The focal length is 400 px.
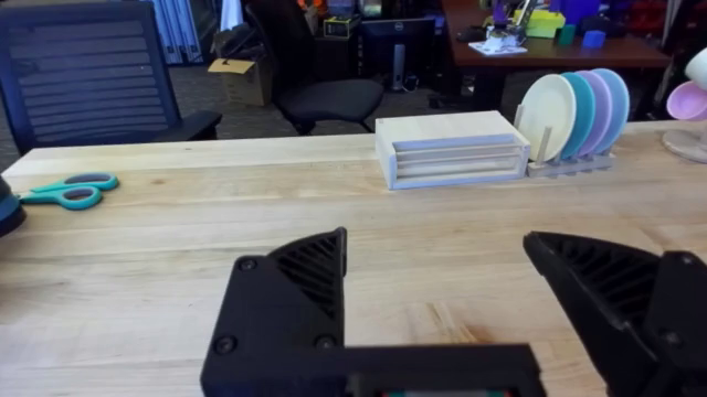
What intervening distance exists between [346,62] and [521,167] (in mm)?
2112

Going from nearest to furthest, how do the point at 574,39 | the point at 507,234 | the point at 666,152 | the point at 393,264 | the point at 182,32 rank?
the point at 393,264 < the point at 507,234 < the point at 666,152 < the point at 574,39 < the point at 182,32

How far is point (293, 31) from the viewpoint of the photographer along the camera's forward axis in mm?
1878

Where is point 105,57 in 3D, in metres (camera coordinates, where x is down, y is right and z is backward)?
(-0.394, -0.664, -1.091)

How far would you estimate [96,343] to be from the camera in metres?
0.340

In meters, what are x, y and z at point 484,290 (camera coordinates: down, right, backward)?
(0.082, 0.126, -0.378)

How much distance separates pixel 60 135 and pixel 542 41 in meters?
1.508

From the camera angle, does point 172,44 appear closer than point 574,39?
No

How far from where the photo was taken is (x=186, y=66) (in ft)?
11.059

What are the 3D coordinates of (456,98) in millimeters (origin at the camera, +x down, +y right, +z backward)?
(-660, 674, -2550)

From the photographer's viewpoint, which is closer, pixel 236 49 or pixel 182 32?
pixel 236 49

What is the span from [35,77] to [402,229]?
116.0 centimetres

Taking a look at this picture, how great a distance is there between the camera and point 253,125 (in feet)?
8.204

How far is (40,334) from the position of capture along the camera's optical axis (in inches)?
13.72

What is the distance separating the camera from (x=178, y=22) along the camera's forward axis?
3.254 meters

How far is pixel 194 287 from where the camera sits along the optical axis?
1.272ft

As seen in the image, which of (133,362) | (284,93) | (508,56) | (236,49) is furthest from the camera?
(236,49)

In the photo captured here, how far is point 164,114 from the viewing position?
1165mm

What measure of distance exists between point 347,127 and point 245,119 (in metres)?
0.649

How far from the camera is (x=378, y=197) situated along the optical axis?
1.627 feet

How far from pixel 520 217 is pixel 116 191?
501mm

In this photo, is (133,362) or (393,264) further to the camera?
(393,264)

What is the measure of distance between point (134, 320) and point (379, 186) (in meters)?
0.305
